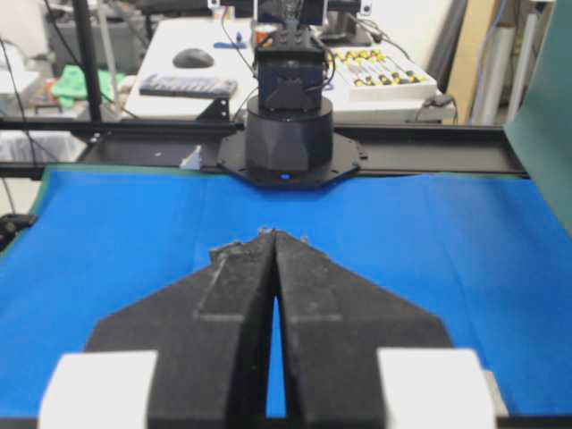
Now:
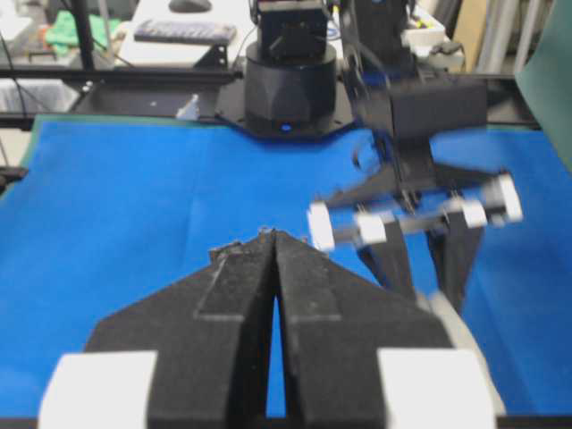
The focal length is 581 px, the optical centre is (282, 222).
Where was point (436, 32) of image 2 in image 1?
[429, 86]
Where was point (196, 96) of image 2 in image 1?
[199, 146]
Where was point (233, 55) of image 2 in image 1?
[235, 108]
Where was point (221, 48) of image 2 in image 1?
[223, 102]
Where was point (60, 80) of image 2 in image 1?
[68, 132]
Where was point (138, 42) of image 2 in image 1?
[144, 96]
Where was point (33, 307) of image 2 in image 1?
[41, 347]
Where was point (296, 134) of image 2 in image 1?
[295, 182]
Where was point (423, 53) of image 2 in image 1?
[416, 105]
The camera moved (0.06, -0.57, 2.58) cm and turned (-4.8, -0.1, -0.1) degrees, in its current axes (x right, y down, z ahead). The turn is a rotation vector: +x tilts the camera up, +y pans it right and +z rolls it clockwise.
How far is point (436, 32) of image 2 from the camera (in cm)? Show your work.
In image 1: (429, 86)
Lens distortion: small
With the camera's turn undone = (429, 86) rotated by (4.8, 0.1, 0.1) degrees = (434, 34)
Disparity in x = 434 − 436 = -2 px, too small to triangulate
Depth by eye ≈ 108.8 cm
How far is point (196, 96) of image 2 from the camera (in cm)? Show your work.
In image 1: (199, 146)
Lens distortion: small
With the camera's turn undone = (199, 146) rotated by (4.8, 0.1, 0.1) degrees = (199, 96)
Disparity in x = 199 − 196 = 3 px, too small to triangulate
Depth by eye ≈ 87.2 cm
